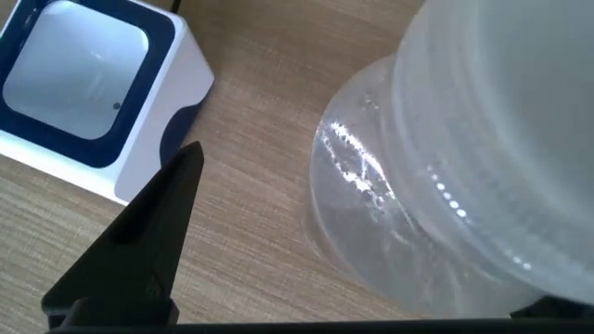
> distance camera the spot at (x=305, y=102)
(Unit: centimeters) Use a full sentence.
The image puts the spot at (x=305, y=102) at a depth of 24 cm.
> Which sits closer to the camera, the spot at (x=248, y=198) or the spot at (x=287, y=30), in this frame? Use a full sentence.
Of the spot at (x=248, y=198) and the spot at (x=287, y=30), nearest the camera position is the spot at (x=248, y=198).
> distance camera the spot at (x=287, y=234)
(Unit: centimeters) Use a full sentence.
The spot at (x=287, y=234) sits 21 cm from the camera.
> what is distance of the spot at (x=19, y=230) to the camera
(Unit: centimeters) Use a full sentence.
The spot at (x=19, y=230) has a depth from the camera of 20 cm.
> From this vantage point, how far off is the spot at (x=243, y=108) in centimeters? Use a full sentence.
The depth of the spot at (x=243, y=108) is 23 cm.
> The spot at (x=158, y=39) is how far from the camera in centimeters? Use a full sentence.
The spot at (x=158, y=39) has a depth from the camera of 17 cm.
